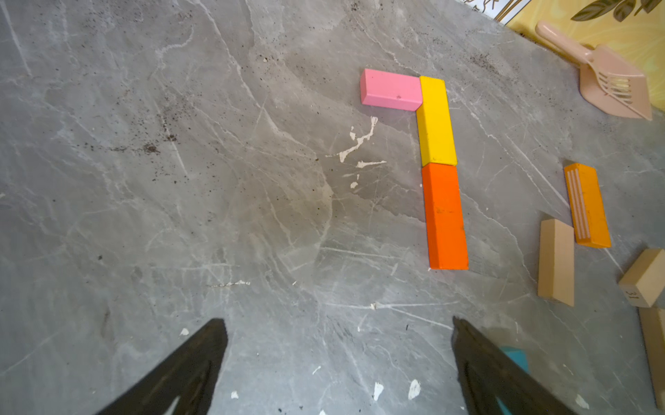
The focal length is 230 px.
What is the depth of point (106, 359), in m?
0.138
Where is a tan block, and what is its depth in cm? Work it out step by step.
Position in the image: (557, 234)
Edge pixels: (555, 299), (556, 219)
Size in the image = √((556 - 555)² + (299 - 219)²) = 80 px
Real size ≈ 7.5 cm
Distance from the camera = focal length · real size / size in the image = 230 · 7.5 / 80 = 21.6 cm
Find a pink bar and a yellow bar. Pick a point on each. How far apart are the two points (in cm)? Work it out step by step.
Pink bar: at (389, 90), depth ≈ 22.5 cm
Yellow bar: at (433, 114), depth ≈ 23.2 cm
Difference across the image ≈ 5.0 cm
Depth difference = 23.2 - 22.5 = 0.7 cm
Straight-line distance = √(difference across the image² + depth difference²) = √(5.0² + 0.7²) = 5.0 cm
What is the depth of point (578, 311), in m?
0.231
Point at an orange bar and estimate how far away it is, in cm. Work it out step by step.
Position in the image: (446, 238)
Edge pixels: (439, 164), (449, 269)
Size in the image = √((449 - 439)² + (269 - 164)²) = 105 px
Real size ≈ 8.8 cm
Distance from the camera = focal length · real size / size in the image = 230 · 8.8 / 105 = 19.3 cm
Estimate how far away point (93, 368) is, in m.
0.136
